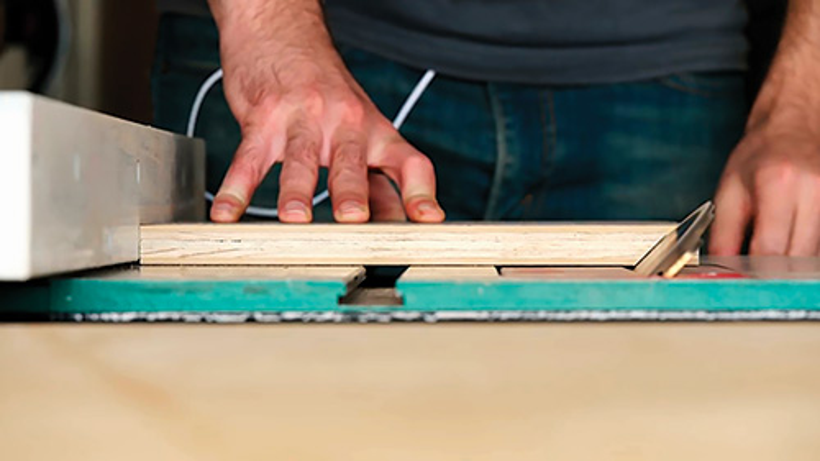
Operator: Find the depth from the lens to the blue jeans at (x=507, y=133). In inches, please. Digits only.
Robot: 43
